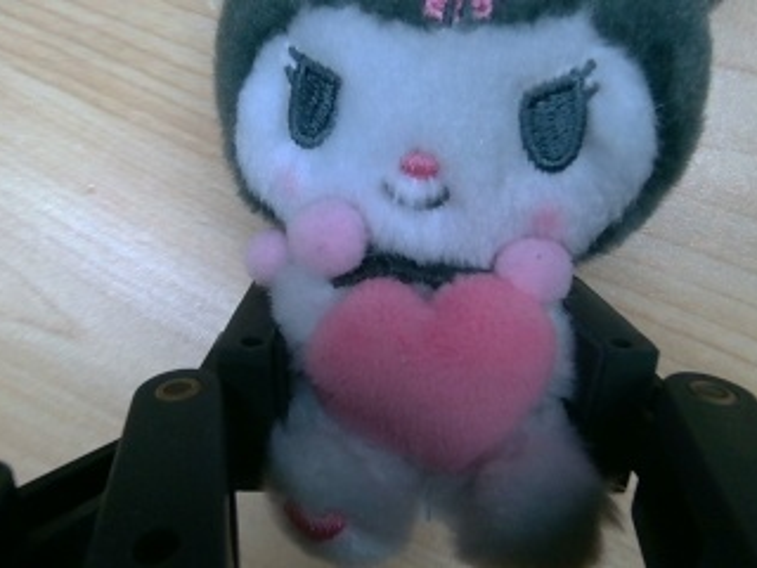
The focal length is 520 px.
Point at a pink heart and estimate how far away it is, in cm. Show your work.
Location: (429, 370)
Endpoints: (335, 309), (532, 407)
Size in pixels = √((532 - 335)² + (407 - 309)²) = 220 px
Actual size ≈ 3.2 cm
Depth = focal length × actual size / size in pixels = 520 × 3.2 / 220 = 7.6 cm
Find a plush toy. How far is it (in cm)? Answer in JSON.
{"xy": [464, 133], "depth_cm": 7.1}
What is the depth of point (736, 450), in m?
0.058
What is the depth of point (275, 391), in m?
0.077
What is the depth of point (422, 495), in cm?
7.8
